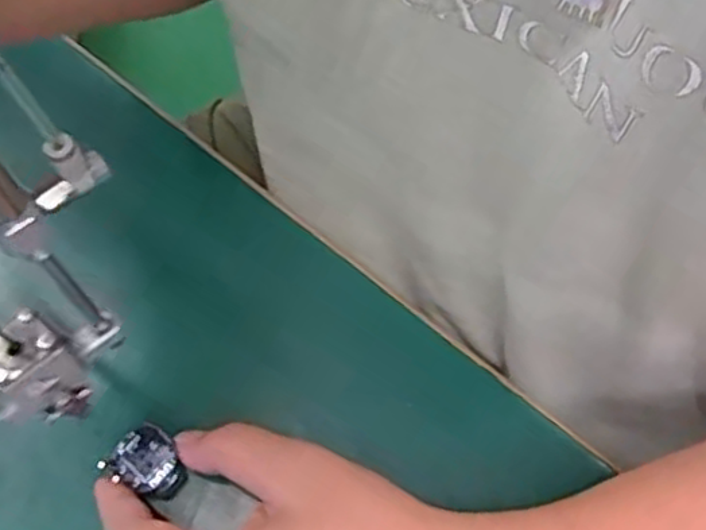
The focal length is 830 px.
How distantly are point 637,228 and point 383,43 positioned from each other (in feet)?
0.348

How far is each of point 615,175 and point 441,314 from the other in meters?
0.149

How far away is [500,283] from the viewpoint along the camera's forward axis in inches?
13.09

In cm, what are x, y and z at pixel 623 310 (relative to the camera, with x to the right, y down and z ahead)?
(10.1, 1.7, 30.1)

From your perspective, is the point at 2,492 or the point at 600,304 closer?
the point at 600,304

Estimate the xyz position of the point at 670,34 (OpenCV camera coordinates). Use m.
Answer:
(0.080, -0.058, 0.205)

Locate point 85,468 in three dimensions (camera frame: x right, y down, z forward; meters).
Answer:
(-0.113, 0.087, 0.359)

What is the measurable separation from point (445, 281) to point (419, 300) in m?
0.029

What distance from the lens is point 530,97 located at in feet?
0.845

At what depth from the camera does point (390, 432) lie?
1.117 feet

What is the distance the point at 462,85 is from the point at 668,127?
0.074 metres

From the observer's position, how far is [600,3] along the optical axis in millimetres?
224

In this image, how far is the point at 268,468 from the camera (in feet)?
1.024

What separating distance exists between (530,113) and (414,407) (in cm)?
14.3

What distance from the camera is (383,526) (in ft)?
0.924

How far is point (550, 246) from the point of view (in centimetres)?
29.5

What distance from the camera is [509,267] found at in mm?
321

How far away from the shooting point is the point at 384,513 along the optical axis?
28.6 cm

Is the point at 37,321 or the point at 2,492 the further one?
the point at 2,492

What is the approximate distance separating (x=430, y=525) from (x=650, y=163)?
13.9cm
